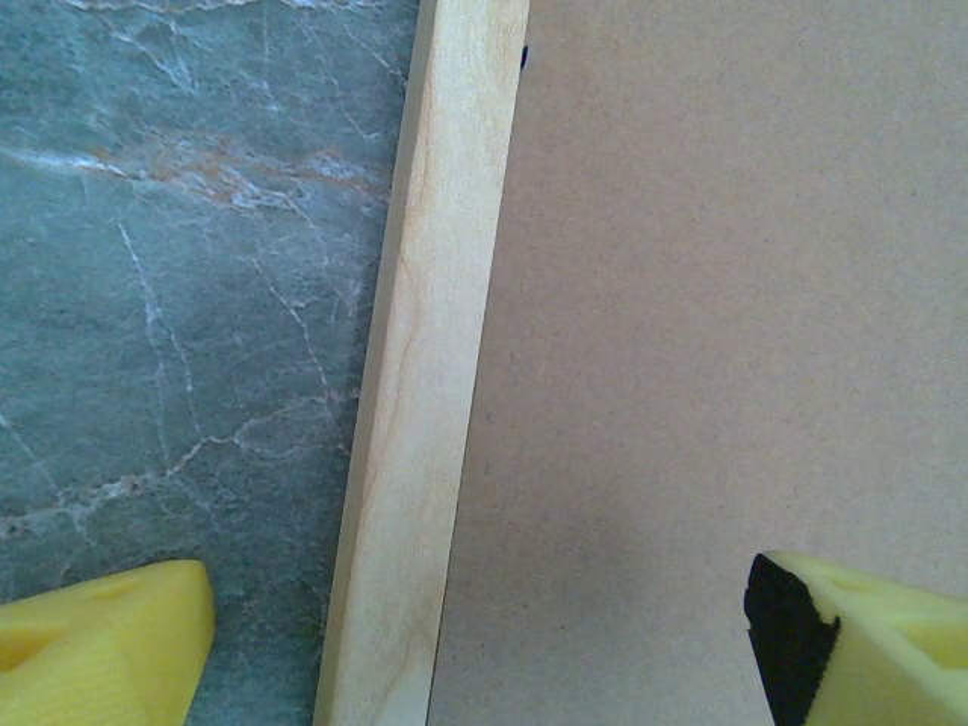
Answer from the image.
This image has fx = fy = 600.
> Lateral offset, tool tip to the board @ (726, 303), in cm? No need to be exact.
Right 5 cm
> How far up or down in the gripper frame must the TCP shift to be aligned with the board @ (726, 303), in cm? No need to be exact.
Up 3 cm
> Depth reading at the board @ (726, 303), in cm? No need to be exact.
13 cm
